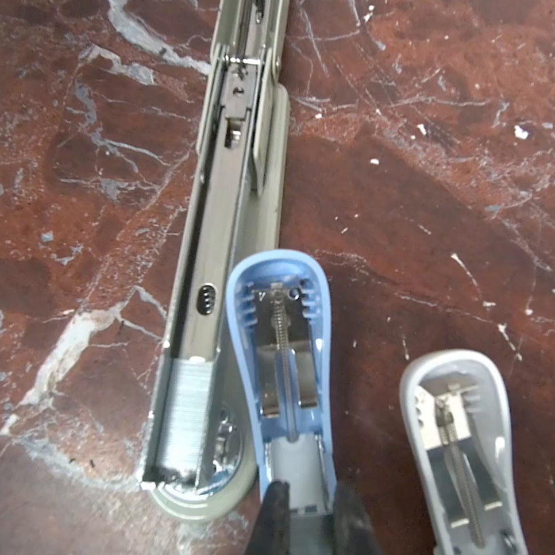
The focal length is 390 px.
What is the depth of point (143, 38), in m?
0.176
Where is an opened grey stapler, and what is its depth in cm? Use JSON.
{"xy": [455, 426], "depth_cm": 11.1}
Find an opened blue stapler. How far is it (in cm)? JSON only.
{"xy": [281, 336], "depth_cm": 11.3}
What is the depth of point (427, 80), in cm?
17.2
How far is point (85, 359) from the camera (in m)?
0.138
